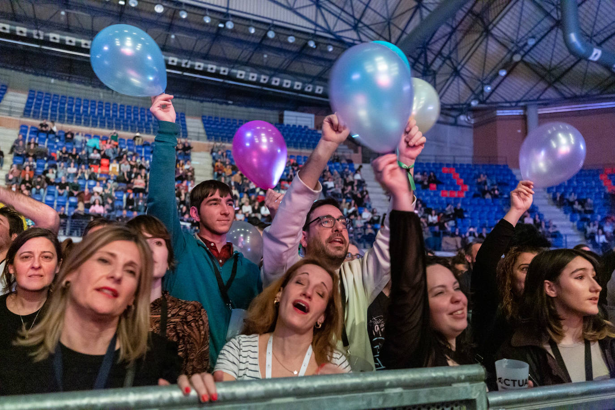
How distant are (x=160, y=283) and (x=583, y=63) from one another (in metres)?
15.8

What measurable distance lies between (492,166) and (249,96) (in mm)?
8724

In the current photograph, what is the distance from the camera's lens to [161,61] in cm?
233

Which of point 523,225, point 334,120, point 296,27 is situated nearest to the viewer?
point 334,120

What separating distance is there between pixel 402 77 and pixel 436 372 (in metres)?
0.89

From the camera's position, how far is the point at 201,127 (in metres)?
14.6

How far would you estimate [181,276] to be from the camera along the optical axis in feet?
6.39

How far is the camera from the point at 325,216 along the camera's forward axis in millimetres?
1898

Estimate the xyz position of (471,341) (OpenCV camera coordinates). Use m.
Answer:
(0.68, 0.56, 1.83)

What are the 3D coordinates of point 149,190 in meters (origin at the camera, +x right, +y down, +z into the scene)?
(-0.69, -0.06, 1.93)

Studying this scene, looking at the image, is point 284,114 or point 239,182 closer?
point 239,182

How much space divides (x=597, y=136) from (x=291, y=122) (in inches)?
396

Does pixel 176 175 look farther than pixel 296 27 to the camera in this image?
No

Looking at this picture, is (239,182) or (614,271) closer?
(614,271)

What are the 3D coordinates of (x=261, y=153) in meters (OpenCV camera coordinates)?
(-0.27, -0.30, 2.55)

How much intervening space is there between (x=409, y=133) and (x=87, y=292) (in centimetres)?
108

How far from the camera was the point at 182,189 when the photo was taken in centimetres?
1011

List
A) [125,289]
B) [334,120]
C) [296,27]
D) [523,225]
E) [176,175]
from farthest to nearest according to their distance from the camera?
[296,27]
[176,175]
[523,225]
[334,120]
[125,289]

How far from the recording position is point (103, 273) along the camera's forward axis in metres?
1.17

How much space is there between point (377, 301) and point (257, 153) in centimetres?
118

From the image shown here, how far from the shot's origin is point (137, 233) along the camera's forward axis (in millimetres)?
1290

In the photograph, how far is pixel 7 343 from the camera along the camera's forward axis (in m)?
1.37

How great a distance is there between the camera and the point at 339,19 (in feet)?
45.6
